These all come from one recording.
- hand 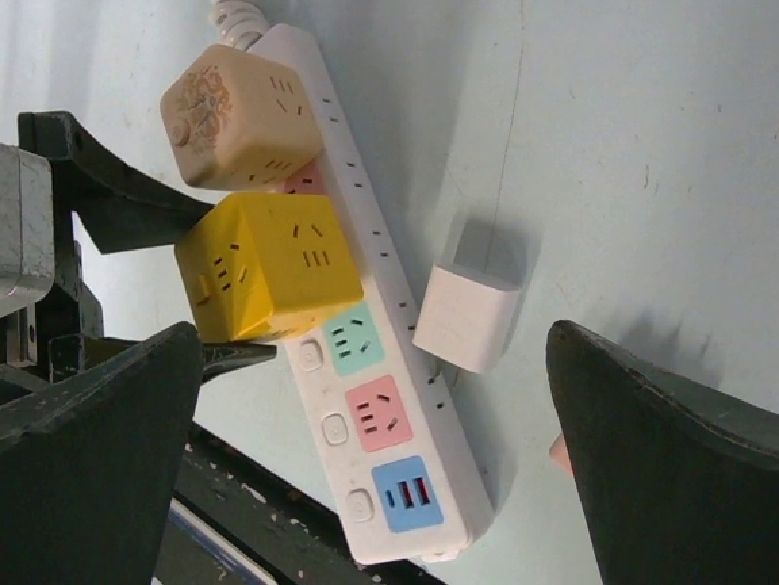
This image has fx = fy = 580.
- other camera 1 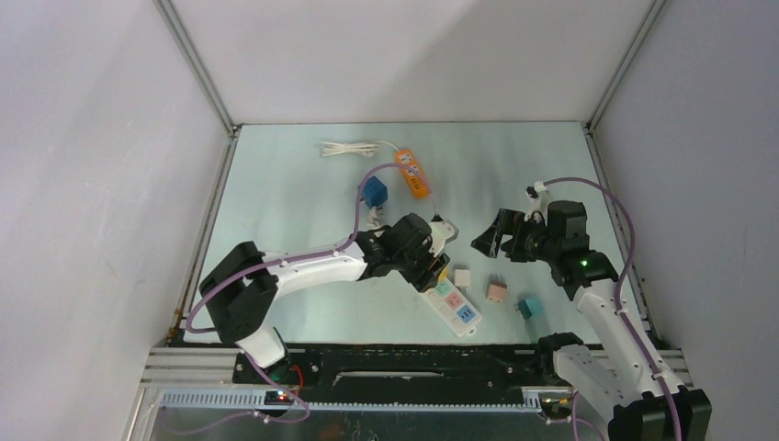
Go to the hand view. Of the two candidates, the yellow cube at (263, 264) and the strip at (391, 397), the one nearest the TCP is the yellow cube.
